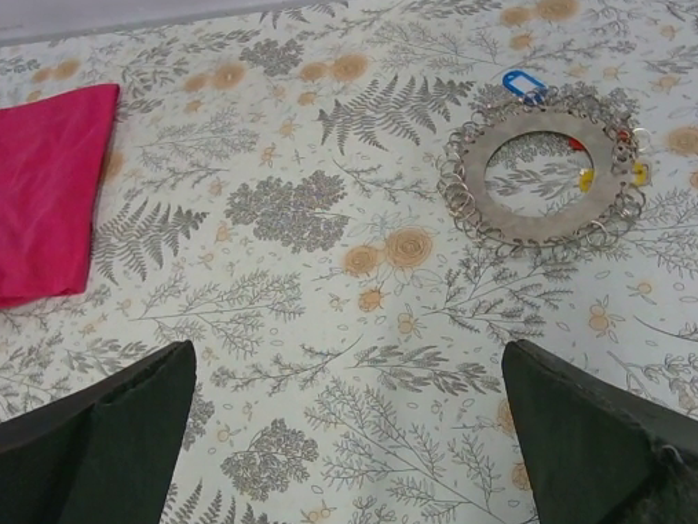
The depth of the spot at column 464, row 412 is 373 millimetres.
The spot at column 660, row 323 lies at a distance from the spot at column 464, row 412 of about 149 millimetres.
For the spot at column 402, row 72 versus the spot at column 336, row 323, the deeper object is the spot at column 402, row 72.
